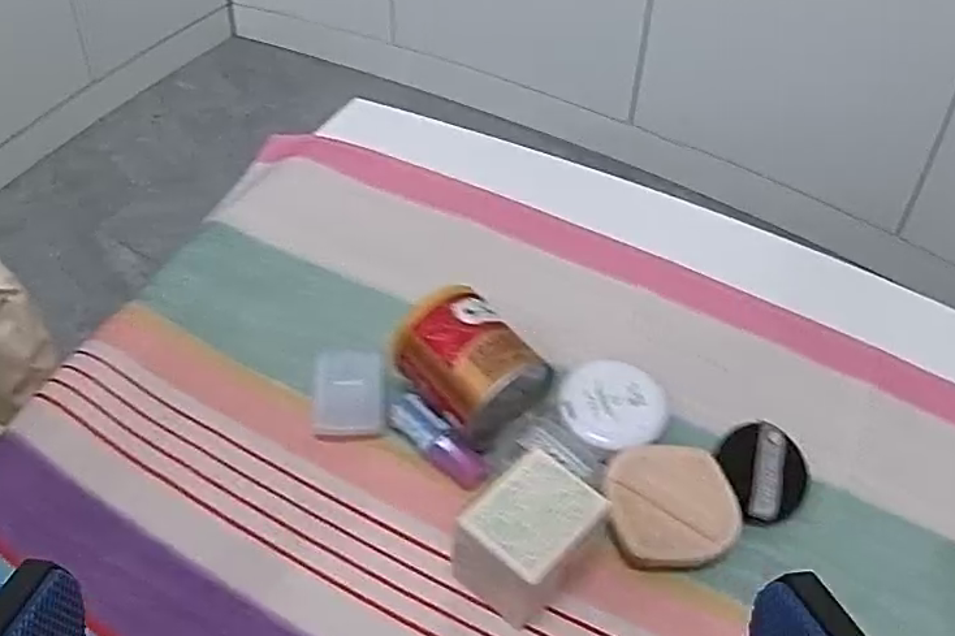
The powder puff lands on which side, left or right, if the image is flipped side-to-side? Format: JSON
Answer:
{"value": "left"}
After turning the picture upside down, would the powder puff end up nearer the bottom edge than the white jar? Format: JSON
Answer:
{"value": "no"}
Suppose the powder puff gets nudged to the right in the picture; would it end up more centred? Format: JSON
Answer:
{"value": "no"}
